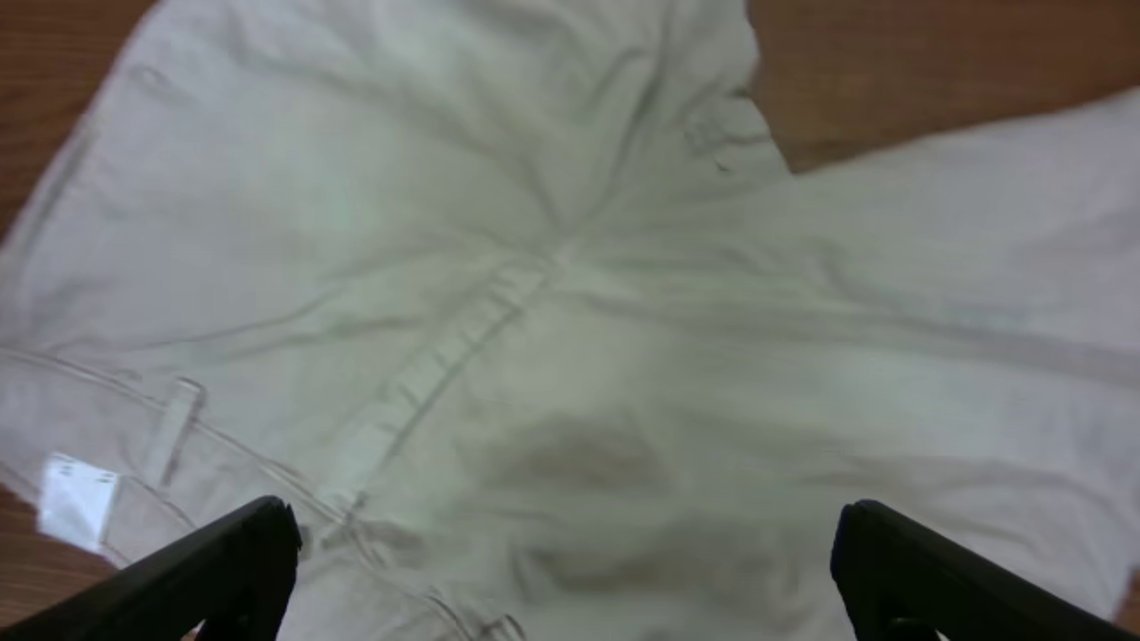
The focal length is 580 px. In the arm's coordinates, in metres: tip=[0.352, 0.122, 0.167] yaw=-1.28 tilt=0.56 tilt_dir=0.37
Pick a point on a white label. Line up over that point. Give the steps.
White label: at (77, 495)
Going straight down, the gripper lands at: (583, 442)
Error right in the picture ≈ -0.250 m
Error up in the picture ≈ -0.031 m
Picture right, in the arm's axes = (cos(yaw), sin(yaw)) = (cos(-1.28), sin(-1.28)) = (0.287, -0.958)
Picture up, in the arm's axes = (-sin(yaw), cos(yaw)) = (0.958, 0.287)
Move = error right × picture right + error up × picture up = -0.250 × (0.287, -0.958) + (-0.031) × (0.958, 0.287) = (-0.101, 0.231) m
Target = tip + move = (0.352, 0.122) + (-0.101, 0.231) = (0.251, 0.353) m
Distance to move = √((-0.101)² + 0.231²) = 0.252 m
Lined up before moving (within 0.02 m)? 0.252 ≥ 0.02, so no
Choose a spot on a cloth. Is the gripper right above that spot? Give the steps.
Cloth: at (567, 346)
Going straight down, the gripper lands at: (583, 442)
Error right in the picture ≈ -0.007 m
Error up in the picture ≈ 0.045 m
Picture right, in the arm's axes = (cos(yaw), sin(yaw)) = (cos(-1.28), sin(-1.28)) = (0.287, -0.958)
Picture up, in the arm's axes = (-sin(yaw), cos(yaw)) = (0.958, 0.287)
Move = error right × picture right + error up × picture up = -0.007 × (0.287, -0.958) + 0.045 × (0.958, 0.287) = (0.041, 0.020) m
Target = tip + move = (0.352, 0.122) + (0.041, 0.020) = (0.393, 0.142) m
Distance to move = √(0.041² + 0.020²) = 0.046 m
Lined up (within 0.02 m)? 0.046 ≥ 0.02, so no
